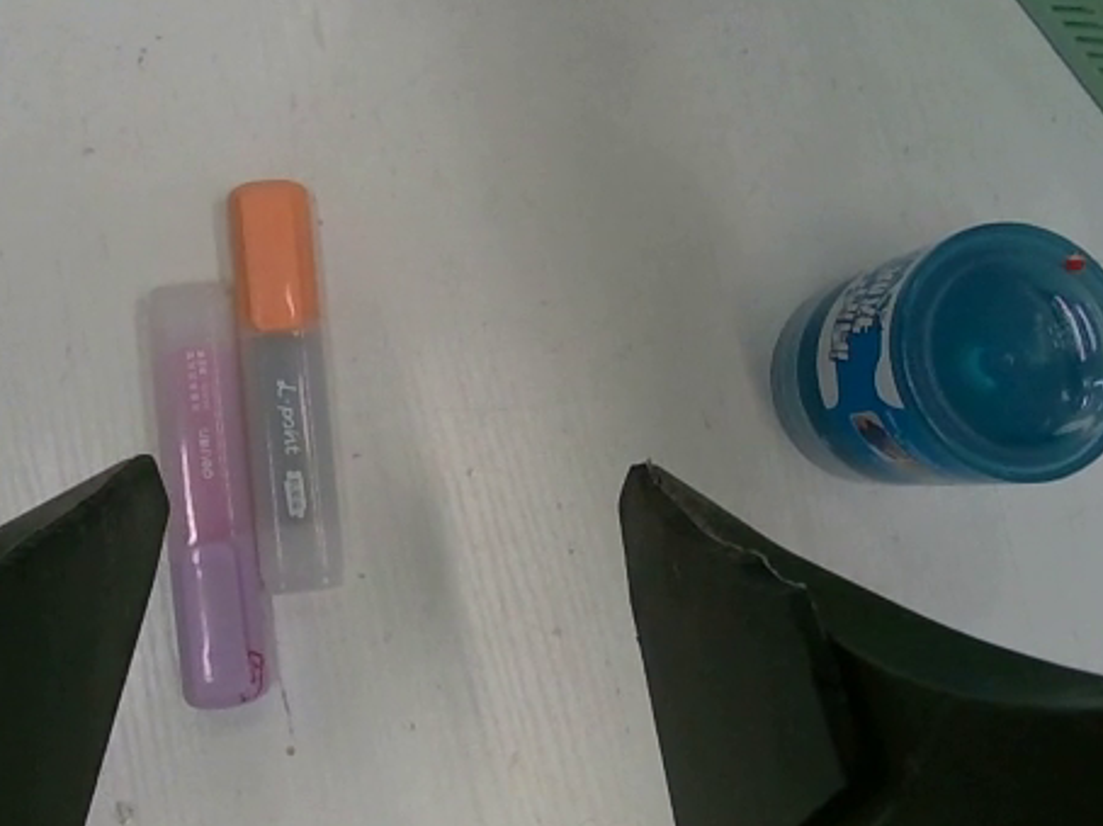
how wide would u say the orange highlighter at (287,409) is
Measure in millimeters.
23 millimeters
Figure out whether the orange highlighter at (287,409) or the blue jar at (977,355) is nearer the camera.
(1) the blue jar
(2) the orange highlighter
(1) the blue jar
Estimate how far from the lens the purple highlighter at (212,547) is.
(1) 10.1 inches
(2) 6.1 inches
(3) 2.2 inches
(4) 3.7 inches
(1) 10.1 inches
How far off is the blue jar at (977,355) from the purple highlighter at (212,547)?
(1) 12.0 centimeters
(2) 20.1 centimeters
(2) 20.1 centimeters
